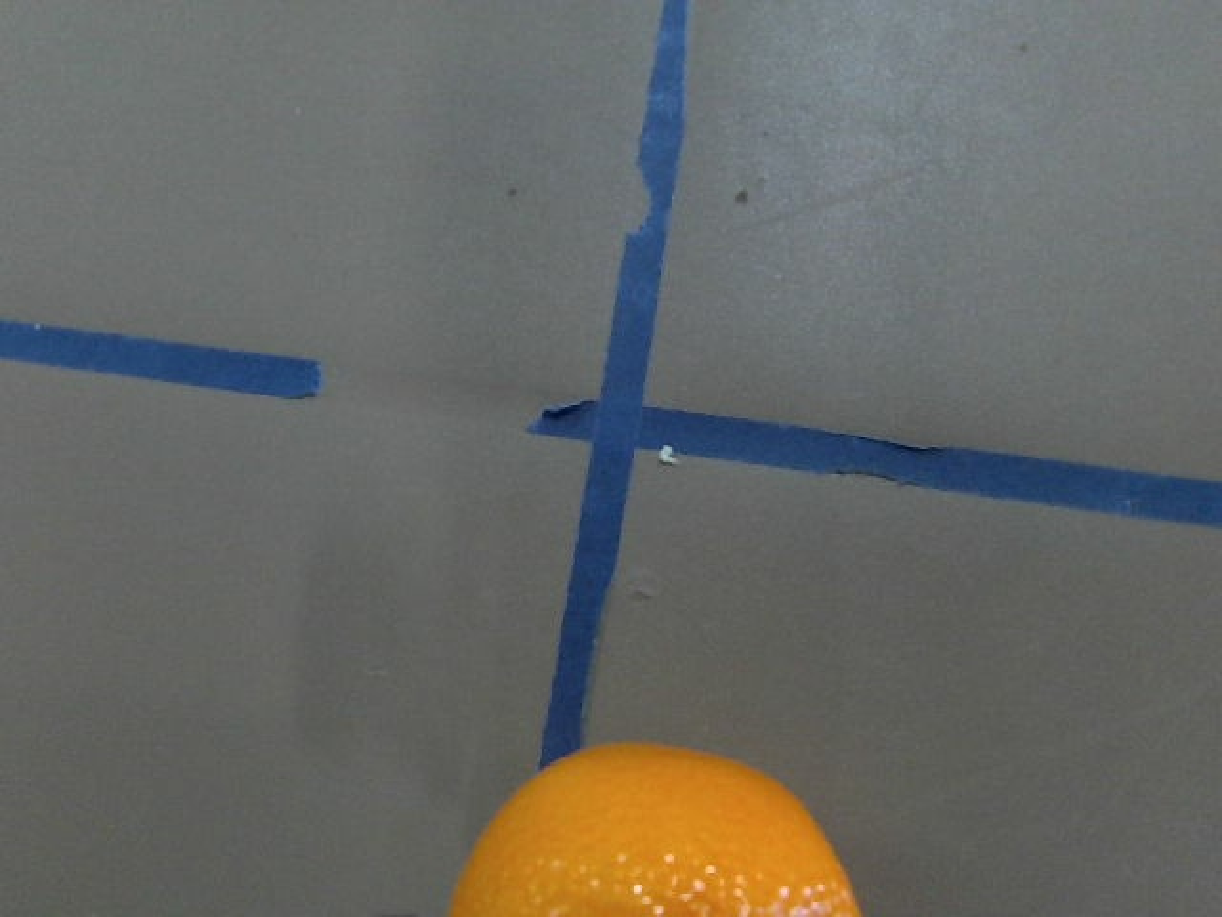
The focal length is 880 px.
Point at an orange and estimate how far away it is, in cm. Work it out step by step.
Location: (621, 830)
Endpoints: (485, 830), (820, 830)
Size in the image = 820 - 485 = 335 px
Actual size: about 6.1 cm
Distance from the camera = focal length * actual size / size in the image = 880 * 6.1 / 335 = 16.0 cm
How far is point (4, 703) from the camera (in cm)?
20.9
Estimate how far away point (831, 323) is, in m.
0.202
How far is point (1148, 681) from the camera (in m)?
0.187
